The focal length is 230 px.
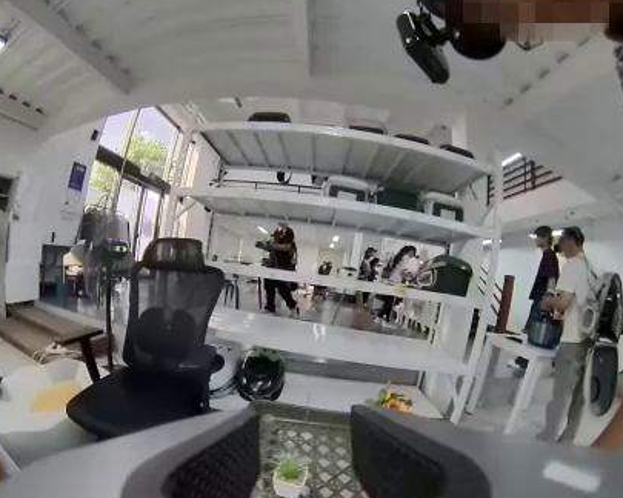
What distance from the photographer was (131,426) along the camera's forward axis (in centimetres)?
53.7

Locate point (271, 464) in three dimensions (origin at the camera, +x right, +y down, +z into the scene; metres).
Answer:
(-0.084, 0.439, 0.343)

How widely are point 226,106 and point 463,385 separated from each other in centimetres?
718.4

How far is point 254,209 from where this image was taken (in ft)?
5.346

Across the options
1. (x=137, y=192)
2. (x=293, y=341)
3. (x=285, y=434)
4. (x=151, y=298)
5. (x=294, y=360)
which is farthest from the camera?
(x=137, y=192)

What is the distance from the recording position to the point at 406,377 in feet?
5.612

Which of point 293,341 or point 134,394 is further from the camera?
point 293,341

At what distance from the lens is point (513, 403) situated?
161.6 centimetres

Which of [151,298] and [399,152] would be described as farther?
[399,152]

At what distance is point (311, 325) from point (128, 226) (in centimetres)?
447.6

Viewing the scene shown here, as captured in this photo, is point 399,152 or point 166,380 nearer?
point 166,380

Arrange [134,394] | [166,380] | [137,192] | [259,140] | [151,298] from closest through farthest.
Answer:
[134,394]
[166,380]
[151,298]
[259,140]
[137,192]

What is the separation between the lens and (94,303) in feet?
8.149

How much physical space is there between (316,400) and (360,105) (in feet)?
8.009

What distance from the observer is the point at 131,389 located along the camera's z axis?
2.416ft

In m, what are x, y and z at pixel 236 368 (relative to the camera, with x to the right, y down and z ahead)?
(-0.502, 0.768, 1.335)

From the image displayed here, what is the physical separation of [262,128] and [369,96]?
1217mm

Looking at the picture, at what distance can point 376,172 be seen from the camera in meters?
1.752

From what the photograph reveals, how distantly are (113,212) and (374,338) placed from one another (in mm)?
5065

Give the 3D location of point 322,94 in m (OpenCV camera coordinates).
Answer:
(0.096, -1.394, 1.963)

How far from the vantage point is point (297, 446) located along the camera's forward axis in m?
0.414

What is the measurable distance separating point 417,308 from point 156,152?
704.2 cm

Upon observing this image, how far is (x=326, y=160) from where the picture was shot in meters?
1.682
